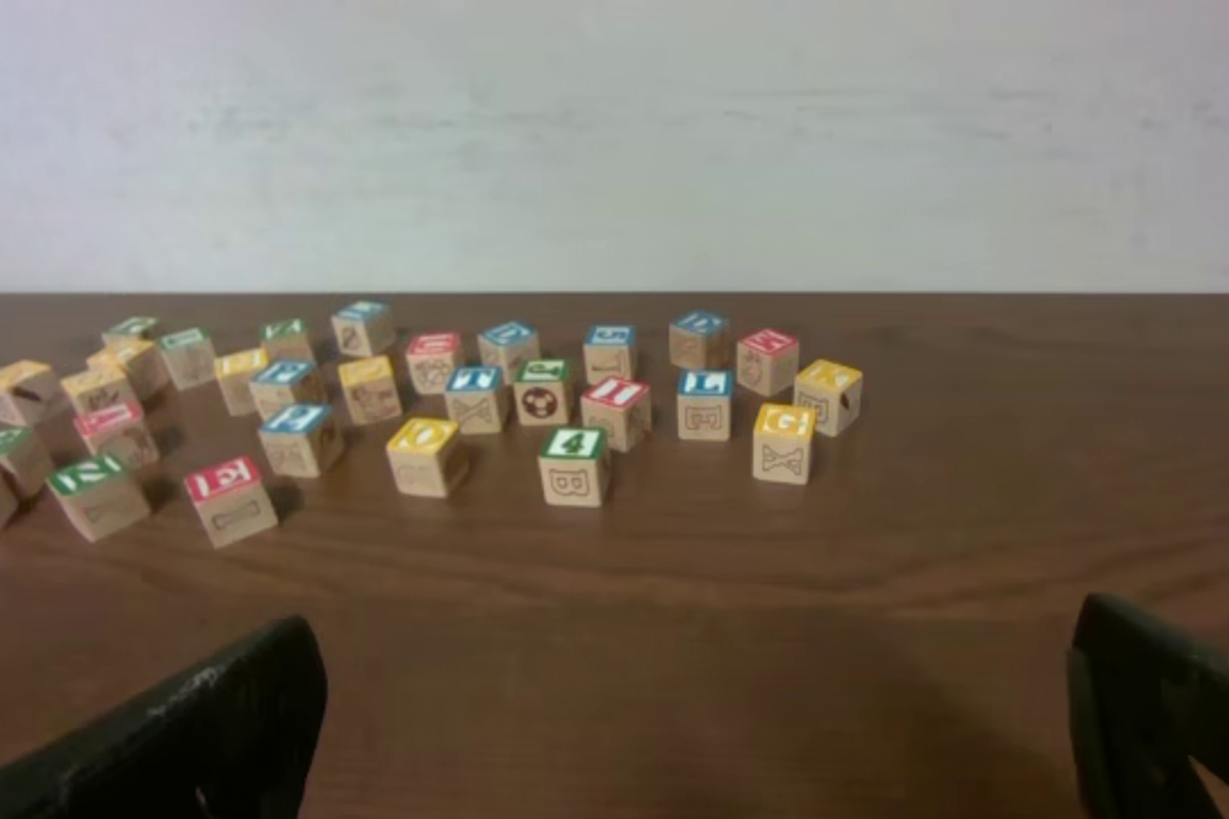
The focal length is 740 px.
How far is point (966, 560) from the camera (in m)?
0.34
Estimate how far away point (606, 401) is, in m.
0.41
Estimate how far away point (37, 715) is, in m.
0.28
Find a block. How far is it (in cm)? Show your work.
Pixel: (228, 499)
Endpoints: (217, 466), (245, 535)
Apparent size = √((245 − 217)² + (535 − 466)²) = 74 px
True size ≈ 3.7 cm
Distance from the camera = focal length × true size ÷ apparent size = 740 × 3.7 ÷ 74 = 37.0 cm
